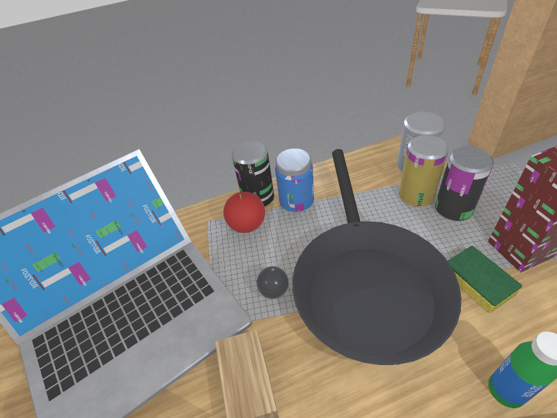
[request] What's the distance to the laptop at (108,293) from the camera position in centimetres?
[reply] 61.7 cm
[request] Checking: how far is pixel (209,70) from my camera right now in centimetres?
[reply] 274.2 cm
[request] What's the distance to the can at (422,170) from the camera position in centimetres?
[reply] 63.0 cm
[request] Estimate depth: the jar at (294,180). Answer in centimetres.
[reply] 65.2 cm
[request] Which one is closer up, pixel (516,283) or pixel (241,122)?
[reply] pixel (516,283)
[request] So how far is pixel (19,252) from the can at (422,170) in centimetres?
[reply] 65.5 cm
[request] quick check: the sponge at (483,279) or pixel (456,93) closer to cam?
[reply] the sponge at (483,279)
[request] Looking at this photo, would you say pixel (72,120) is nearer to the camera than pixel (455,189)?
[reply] nope
